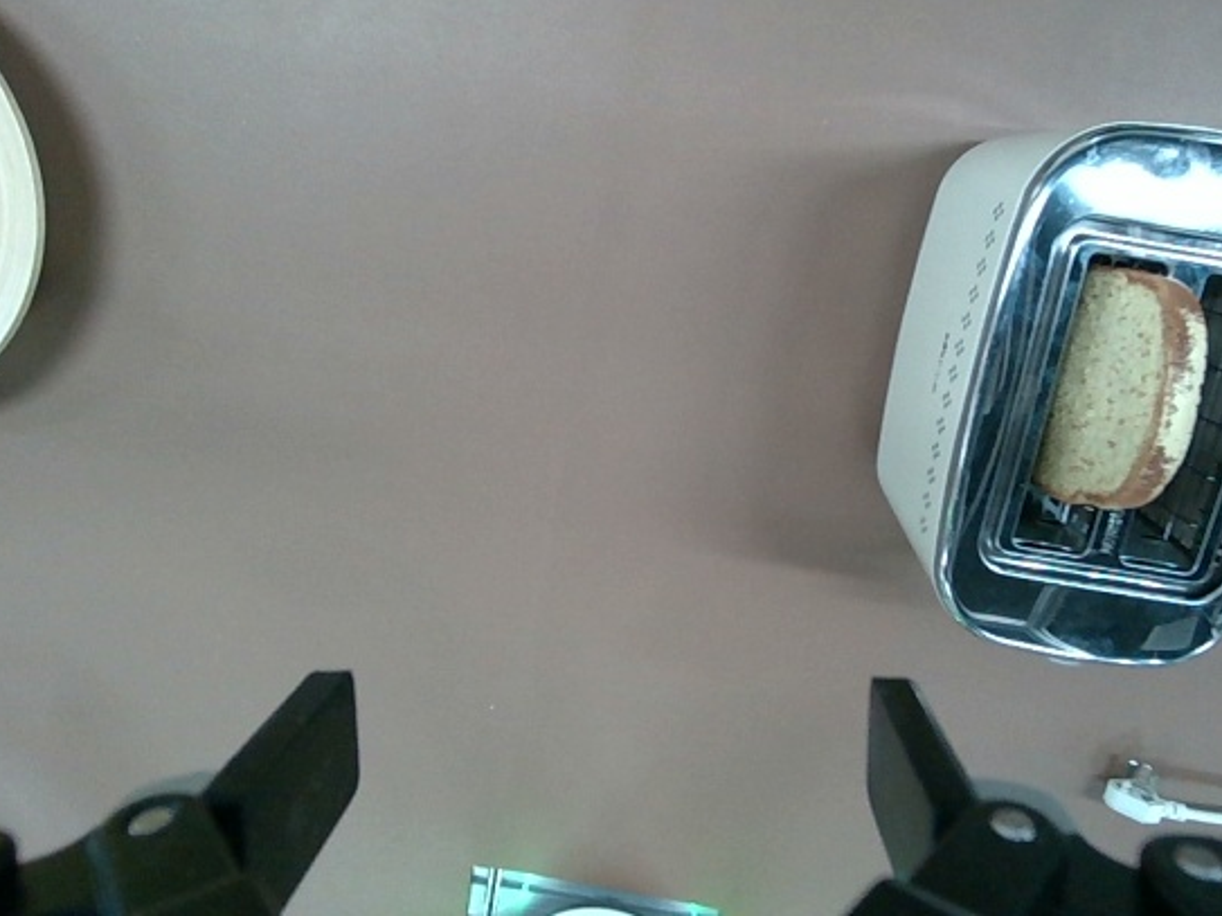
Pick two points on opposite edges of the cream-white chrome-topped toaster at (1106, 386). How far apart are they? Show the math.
Physical size ≈ 24.9 cm
Opposite edges: (1041, 650), (1172, 126)
Apparent size = √((1172 - 1041)² + (650 - 126)²) = 540 px
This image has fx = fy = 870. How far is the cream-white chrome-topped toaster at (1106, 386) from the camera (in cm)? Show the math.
Distance from the camera = focal length · physical size / apparent size = 870 · 24.9 / 540 = 40.1 cm
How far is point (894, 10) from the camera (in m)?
0.518
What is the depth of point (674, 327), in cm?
56.7
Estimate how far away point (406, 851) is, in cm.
67.0
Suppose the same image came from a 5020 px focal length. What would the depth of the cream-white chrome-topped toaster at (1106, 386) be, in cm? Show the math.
Distance from the camera = focal length · physical size / apparent size = 5020 · 24.9 / 540 = 231.5 cm
